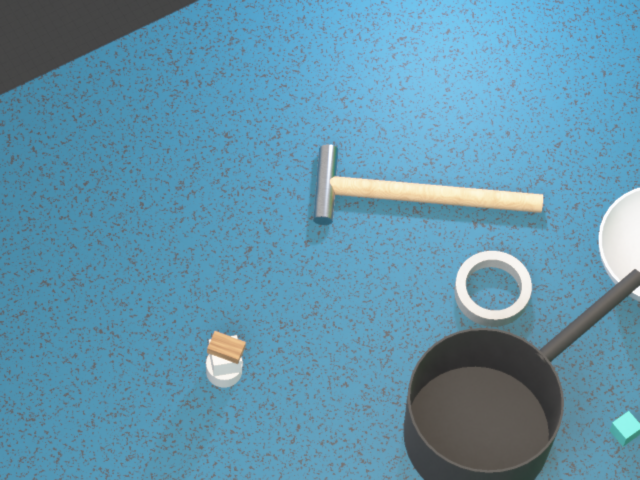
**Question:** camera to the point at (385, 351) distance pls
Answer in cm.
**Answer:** 370

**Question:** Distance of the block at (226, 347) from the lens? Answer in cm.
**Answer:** 361

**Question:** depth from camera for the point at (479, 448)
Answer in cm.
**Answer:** 364

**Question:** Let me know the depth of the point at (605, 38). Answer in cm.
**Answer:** 393

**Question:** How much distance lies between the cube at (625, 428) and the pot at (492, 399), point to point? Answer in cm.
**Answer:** 18

